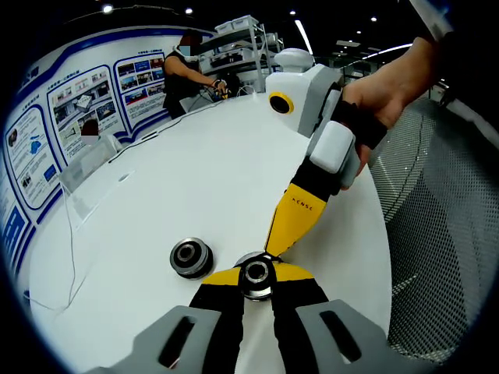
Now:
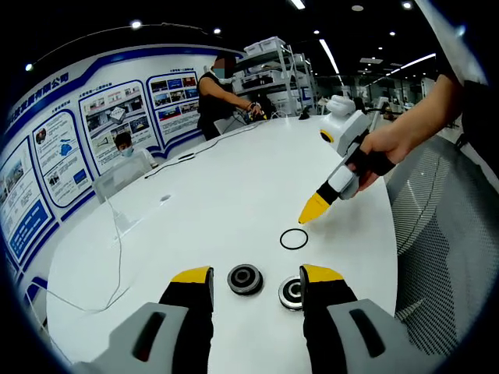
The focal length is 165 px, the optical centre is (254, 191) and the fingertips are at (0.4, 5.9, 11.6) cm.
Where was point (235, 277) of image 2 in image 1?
[177, 255]
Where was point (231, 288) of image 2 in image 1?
[175, 270]
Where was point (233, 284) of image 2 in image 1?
[176, 263]
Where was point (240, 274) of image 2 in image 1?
[183, 251]
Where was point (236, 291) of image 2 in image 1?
[181, 272]
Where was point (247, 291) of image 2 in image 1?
[193, 272]
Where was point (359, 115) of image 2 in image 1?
[322, 68]
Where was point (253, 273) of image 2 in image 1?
[199, 249]
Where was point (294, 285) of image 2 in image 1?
[252, 266]
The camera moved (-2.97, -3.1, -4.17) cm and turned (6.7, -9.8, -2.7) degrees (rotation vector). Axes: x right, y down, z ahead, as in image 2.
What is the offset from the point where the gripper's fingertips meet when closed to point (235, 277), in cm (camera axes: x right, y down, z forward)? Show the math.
In image 1: (177, 255)
Lens distortion: too large to triangulate
Depth ≈ 18.5 cm
Right of the camera ≈ -2.4 cm
Down from the camera ≈ 10.8 cm
From the fingertips = (right, down, depth) - fingertips = (-2.4, 10.8, 18.5) - (0.4, 5.9, 11.6) = (-2.8, 4.9, 6.9) cm
Between the fingers? no
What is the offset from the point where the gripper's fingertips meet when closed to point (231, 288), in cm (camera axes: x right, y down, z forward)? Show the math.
In image 1: (175, 270)
Lens distortion: too large to triangulate
Depth ≈ 17.6 cm
Right of the camera ≈ -2.8 cm
Down from the camera ≈ 12.0 cm
From the fingertips = (right, down, depth) - fingertips = (-2.8, 12.0, 17.6) - (0.4, 5.9, 11.6) = (-3.2, 6.1, 6.0) cm
Between the fingers? no
